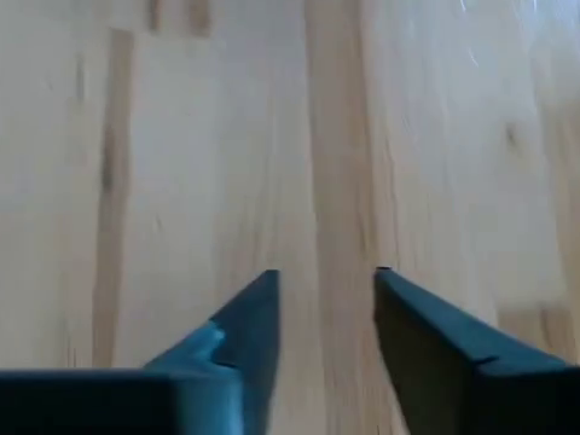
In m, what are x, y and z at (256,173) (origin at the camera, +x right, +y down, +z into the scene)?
(-0.014, -0.019, 0.168)

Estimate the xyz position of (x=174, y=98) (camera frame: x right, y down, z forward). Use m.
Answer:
(-0.049, -0.050, 0.166)

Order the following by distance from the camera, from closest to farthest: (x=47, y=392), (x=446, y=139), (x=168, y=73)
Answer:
(x=47, y=392) < (x=168, y=73) < (x=446, y=139)

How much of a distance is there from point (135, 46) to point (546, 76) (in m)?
0.218

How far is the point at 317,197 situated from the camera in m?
0.173

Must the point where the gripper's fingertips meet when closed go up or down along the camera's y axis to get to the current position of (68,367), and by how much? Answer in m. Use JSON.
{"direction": "down", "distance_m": 0.035}

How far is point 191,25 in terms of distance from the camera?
17.4cm

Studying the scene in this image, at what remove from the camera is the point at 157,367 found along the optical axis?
0.057 metres

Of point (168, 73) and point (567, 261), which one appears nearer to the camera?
point (168, 73)

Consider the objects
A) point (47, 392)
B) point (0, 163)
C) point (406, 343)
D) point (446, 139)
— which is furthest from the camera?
point (446, 139)

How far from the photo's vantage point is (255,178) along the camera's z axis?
0.168 meters

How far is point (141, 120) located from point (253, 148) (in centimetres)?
4.7

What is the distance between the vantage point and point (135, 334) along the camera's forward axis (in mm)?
146

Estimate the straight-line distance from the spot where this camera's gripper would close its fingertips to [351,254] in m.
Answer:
0.065

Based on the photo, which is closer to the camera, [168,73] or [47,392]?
[47,392]

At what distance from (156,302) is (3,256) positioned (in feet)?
0.185

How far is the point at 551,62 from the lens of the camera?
22.2 cm

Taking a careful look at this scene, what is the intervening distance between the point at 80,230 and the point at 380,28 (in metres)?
0.168

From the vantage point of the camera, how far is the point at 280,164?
0.172m

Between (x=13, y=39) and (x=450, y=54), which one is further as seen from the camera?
(x=450, y=54)

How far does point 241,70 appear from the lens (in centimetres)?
17.5

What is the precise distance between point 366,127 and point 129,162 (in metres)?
0.107

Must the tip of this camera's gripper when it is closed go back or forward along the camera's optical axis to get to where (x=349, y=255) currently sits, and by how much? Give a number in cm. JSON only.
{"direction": "forward", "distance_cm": 6.3}

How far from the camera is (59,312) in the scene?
0.141m

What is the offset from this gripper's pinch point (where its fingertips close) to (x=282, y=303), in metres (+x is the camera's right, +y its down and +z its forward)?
(-0.015, 0.017, 0.052)

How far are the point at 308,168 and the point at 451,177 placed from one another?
0.073 meters

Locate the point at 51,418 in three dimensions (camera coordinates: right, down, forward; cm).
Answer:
(-2.2, 1.9, 3.6)
